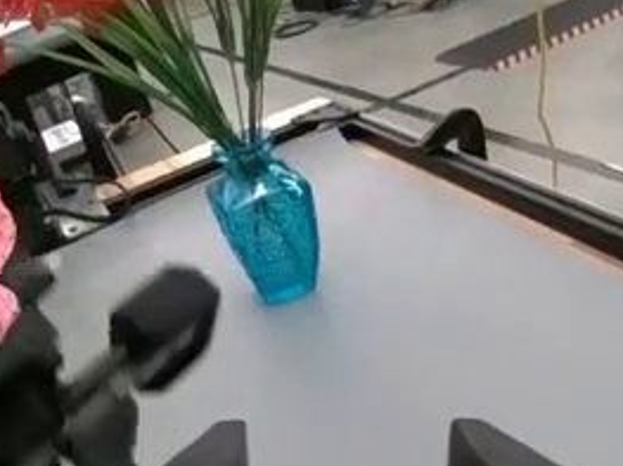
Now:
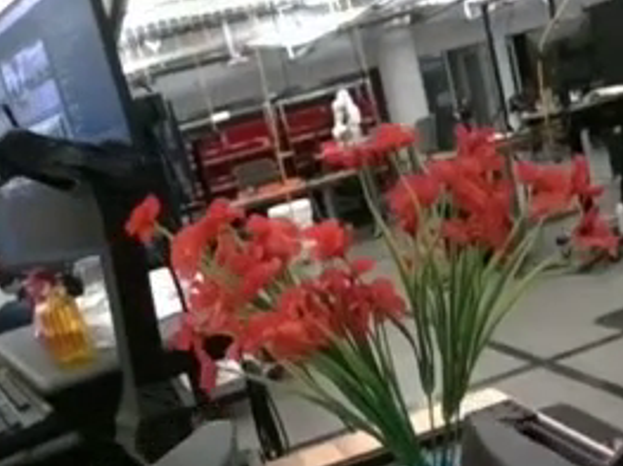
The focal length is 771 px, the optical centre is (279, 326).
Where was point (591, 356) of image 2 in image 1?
[431, 92]
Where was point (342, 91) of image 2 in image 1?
out of view
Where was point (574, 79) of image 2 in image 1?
out of view
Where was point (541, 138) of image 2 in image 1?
out of view
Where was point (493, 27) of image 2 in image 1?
out of view
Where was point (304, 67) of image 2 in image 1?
out of view
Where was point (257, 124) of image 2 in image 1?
out of view
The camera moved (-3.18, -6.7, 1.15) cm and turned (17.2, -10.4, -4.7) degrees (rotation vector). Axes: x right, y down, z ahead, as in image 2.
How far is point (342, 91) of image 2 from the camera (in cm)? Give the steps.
Same point in image 1: out of view, so can't triangulate
Estimated depth ≈ 543.6 cm
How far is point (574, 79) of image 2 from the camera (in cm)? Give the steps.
Same point in image 1: out of view, so can't triangulate
Estimated depth ≈ 551.1 cm
